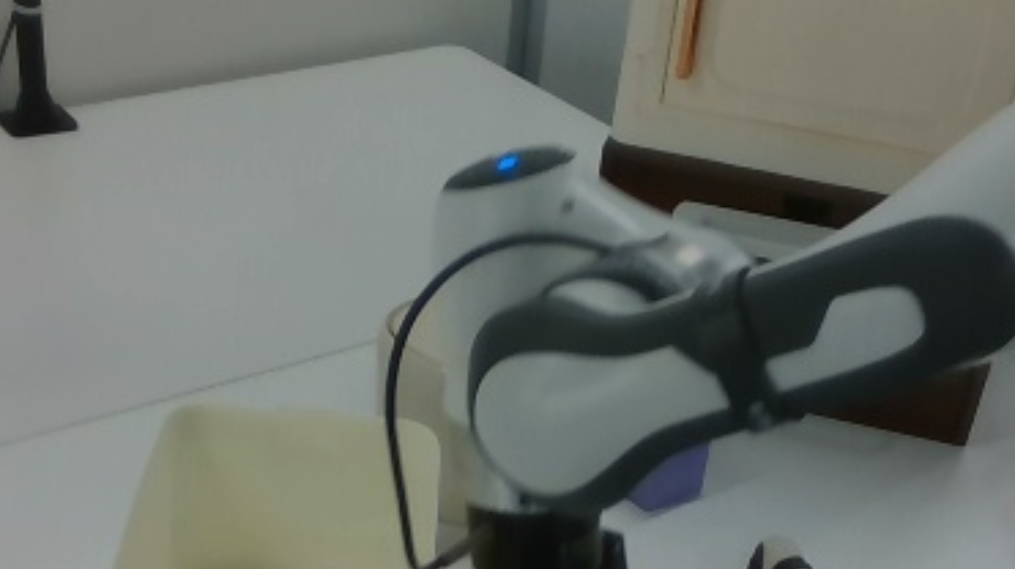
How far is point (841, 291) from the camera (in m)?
0.648
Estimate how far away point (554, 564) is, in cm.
89.7
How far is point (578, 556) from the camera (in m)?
0.902
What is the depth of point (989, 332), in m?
0.633
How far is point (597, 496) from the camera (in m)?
0.740
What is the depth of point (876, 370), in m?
0.655
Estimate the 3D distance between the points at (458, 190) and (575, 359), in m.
0.146
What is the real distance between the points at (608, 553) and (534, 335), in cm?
28.9
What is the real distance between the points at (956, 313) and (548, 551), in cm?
31.7
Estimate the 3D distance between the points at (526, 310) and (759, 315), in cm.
11.4
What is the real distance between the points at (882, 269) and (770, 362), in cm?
6.0
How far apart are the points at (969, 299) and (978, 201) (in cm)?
3.8
